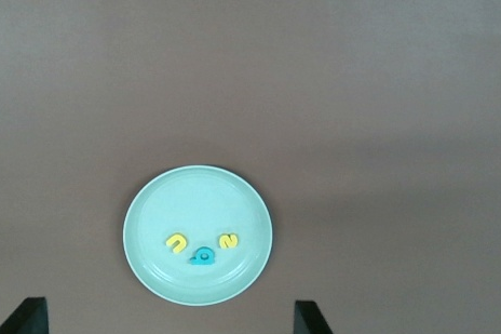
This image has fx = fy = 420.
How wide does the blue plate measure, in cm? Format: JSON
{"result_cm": 19.8}

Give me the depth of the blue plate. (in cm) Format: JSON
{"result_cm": 56.9}

